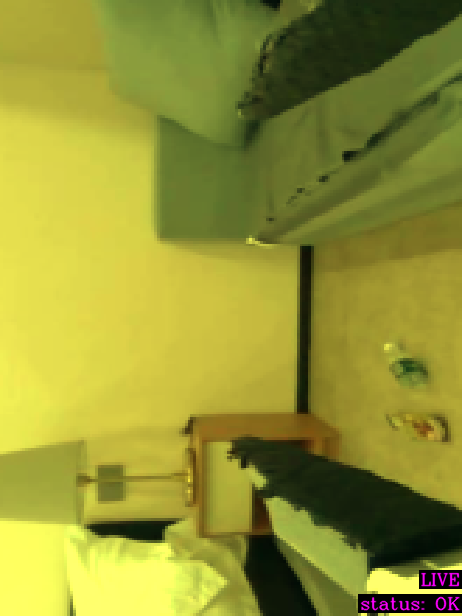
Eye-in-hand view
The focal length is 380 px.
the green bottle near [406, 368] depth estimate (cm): 105.1
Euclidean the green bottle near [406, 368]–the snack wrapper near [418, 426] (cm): 16.6
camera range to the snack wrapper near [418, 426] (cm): 104.7
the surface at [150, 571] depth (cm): 145.9
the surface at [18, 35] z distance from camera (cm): 150.9
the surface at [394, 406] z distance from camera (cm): 118.9
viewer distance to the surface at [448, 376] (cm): 97.3
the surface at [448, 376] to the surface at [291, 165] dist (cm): 63.0
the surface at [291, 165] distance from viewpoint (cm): 97.5
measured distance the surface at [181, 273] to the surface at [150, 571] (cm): 122.8
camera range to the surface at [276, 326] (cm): 181.8
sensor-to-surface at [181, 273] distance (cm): 176.3
